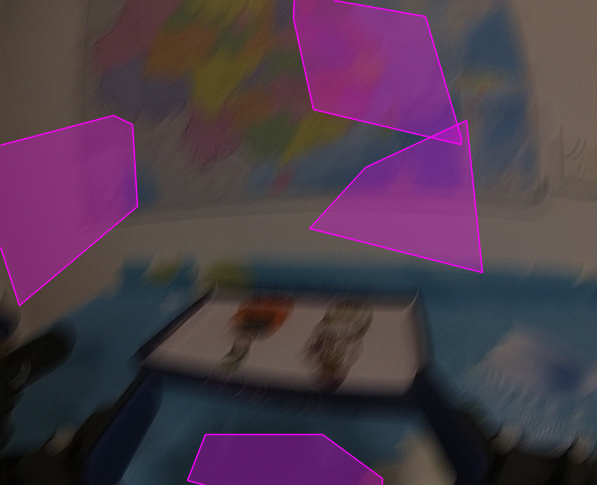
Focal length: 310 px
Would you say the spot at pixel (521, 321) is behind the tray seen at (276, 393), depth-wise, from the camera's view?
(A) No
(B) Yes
B
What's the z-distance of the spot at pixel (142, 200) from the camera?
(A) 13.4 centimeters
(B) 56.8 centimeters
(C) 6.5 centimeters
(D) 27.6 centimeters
B
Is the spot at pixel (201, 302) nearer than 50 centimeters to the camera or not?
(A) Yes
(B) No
A
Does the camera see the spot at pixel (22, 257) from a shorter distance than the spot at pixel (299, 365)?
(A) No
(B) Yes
A
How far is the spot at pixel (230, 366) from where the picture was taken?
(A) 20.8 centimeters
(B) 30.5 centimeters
B
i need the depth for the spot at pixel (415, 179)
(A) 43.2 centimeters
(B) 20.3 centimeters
A
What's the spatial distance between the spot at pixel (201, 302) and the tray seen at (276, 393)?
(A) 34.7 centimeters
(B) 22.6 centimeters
B
